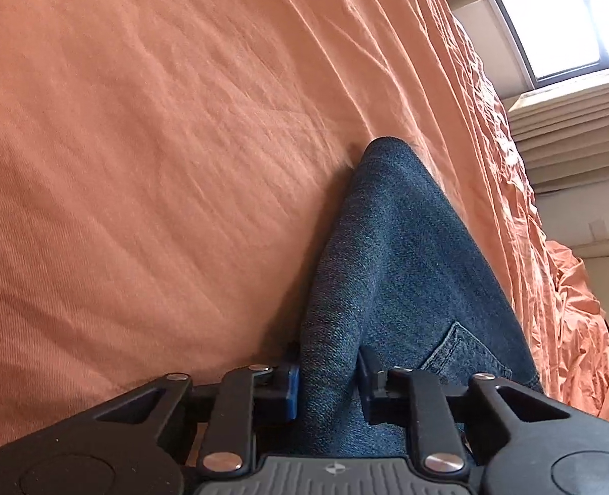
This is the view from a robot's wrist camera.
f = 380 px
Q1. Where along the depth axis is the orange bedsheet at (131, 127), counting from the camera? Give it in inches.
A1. The orange bedsheet at (131, 127) sits about 4.3 inches away.

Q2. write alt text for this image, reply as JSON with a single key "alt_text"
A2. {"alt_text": "A black gripper holding a piece of dark blue denim over a wrinkled orange sheet, with a bright window in the top right corner"}

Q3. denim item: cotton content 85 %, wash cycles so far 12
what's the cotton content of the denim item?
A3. The denim item's cotton content is 85 %.

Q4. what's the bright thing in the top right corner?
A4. a window

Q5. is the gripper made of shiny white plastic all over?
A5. No, the gripper is mostly black.

